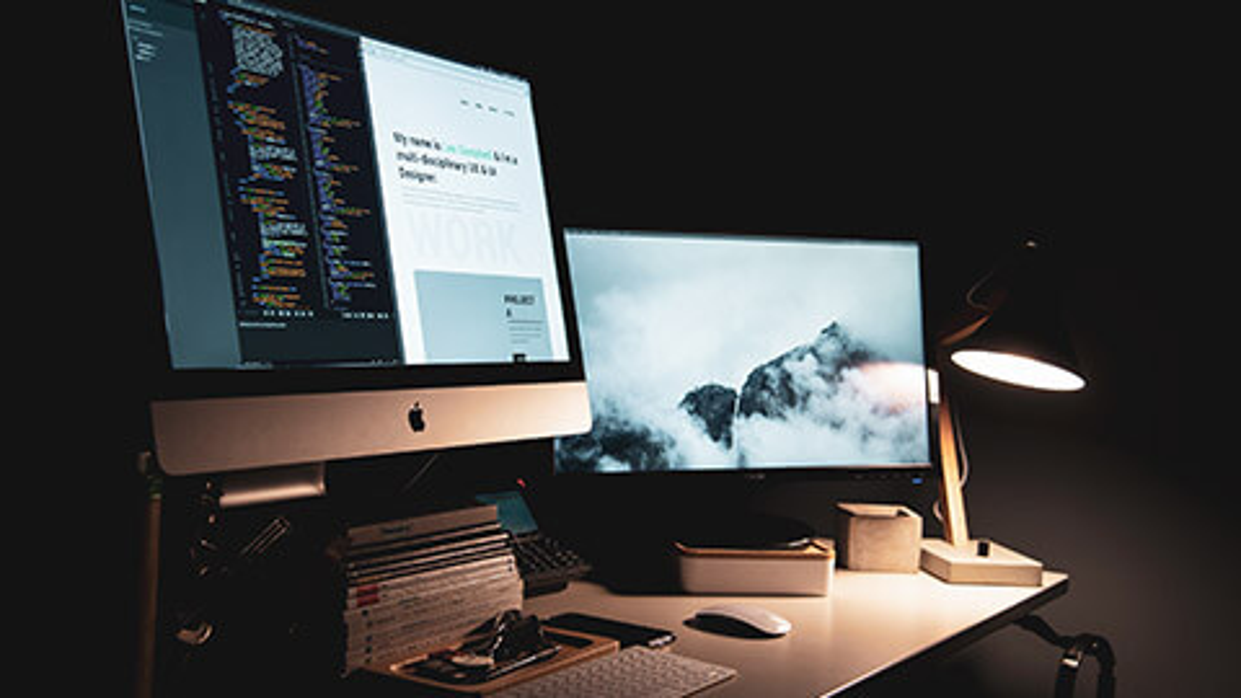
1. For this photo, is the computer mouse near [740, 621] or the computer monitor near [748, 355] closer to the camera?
Pretty sure it's the computer mouse.
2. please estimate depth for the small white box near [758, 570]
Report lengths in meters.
I'd say 1.800 m.
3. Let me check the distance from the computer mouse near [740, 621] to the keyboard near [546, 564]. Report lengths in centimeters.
About 28.8 cm.
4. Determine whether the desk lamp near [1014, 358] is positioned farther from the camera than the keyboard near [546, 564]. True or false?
true
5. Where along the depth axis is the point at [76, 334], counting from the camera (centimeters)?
154.4 cm or so.
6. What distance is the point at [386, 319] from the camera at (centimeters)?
Roughly 152.0 cm from the viewpoint.
